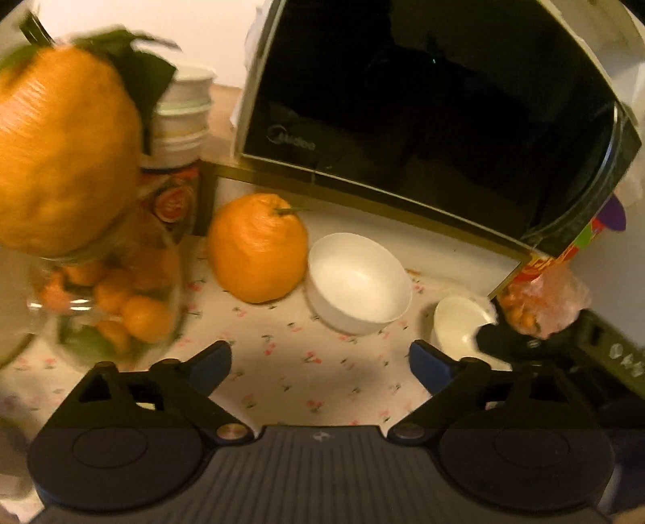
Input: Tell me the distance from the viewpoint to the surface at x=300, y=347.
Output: About 26.2 centimetres
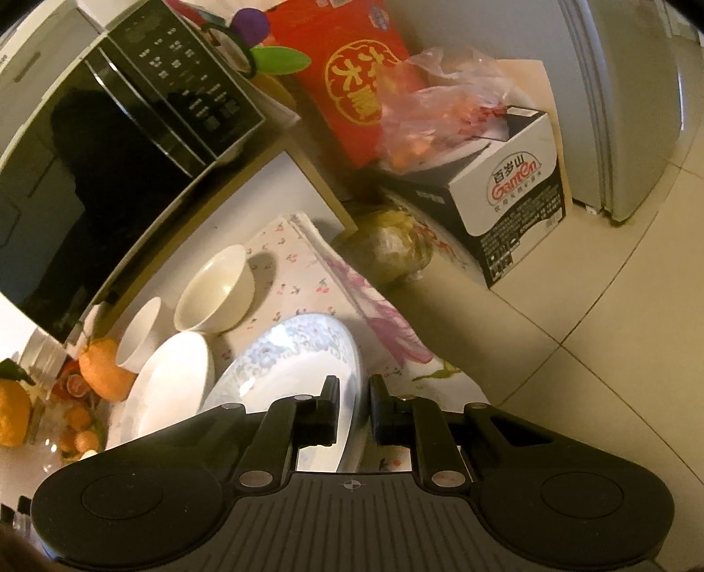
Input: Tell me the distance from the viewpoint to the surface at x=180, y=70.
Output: About 26.4 centimetres
